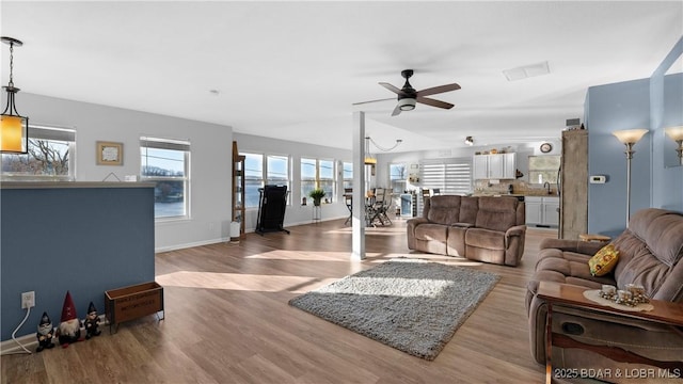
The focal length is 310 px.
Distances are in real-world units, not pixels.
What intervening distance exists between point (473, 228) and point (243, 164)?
4.67 m

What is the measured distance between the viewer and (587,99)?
13.2 feet

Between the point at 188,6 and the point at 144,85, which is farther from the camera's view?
the point at 144,85

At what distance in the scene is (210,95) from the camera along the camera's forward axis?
4156mm

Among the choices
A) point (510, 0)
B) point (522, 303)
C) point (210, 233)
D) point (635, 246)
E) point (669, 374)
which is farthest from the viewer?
point (210, 233)

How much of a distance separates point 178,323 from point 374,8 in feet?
9.63

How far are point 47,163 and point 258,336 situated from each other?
13.2ft

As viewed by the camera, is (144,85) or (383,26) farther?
(144,85)

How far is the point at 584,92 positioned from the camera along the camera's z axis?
3.98m

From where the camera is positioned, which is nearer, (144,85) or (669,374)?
(669,374)

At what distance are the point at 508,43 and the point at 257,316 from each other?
322cm

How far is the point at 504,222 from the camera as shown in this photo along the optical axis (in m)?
4.95

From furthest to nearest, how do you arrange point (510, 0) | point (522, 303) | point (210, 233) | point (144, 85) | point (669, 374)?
point (210, 233) → point (144, 85) → point (522, 303) → point (510, 0) → point (669, 374)

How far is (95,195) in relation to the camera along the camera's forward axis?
8.72ft

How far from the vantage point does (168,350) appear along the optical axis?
226 cm

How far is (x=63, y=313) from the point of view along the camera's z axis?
7.79 feet

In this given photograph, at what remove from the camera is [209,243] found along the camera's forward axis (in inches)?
235

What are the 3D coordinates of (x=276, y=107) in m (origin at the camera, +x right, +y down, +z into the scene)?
(-1.00, -1.31, 4.77)

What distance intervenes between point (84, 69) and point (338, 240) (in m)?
4.71

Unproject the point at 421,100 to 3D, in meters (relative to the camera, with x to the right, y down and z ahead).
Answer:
(0.88, -1.01, 3.42)

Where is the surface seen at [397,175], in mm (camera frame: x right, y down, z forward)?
(2060, -608, 11383)

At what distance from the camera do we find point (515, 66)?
10.2 ft

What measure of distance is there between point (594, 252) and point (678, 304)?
1807 mm
